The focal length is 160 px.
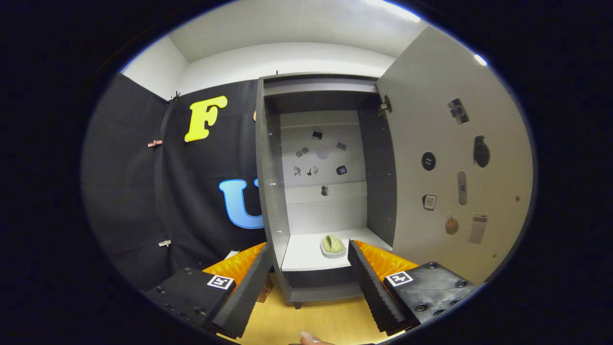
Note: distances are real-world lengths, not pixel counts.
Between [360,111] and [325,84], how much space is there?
0.934 ft

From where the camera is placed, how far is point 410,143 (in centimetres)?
29.3

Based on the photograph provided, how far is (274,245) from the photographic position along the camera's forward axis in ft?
1.13

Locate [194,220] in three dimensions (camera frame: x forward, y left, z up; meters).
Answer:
(0.620, 0.596, -0.244)

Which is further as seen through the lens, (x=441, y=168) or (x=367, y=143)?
(x=367, y=143)

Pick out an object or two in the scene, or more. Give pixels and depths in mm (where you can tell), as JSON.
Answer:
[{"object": "door", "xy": [445, 158]}, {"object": "white bottom shelf", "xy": [301, 256], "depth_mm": 421}, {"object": "cabinet", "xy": [273, 191]}]

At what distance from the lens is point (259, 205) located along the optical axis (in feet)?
2.22

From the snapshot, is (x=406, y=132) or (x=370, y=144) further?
(x=370, y=144)

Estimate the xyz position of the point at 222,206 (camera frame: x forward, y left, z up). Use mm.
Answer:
(657, 418, -150)

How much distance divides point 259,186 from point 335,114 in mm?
516

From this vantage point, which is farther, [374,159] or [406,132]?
[374,159]

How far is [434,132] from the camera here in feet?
0.69

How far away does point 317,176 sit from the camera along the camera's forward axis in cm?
64.7

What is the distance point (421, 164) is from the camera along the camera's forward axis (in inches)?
10.47

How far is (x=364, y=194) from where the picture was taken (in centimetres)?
65.3

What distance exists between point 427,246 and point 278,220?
399 mm

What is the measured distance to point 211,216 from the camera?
2.126 feet

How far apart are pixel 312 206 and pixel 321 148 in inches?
11.08
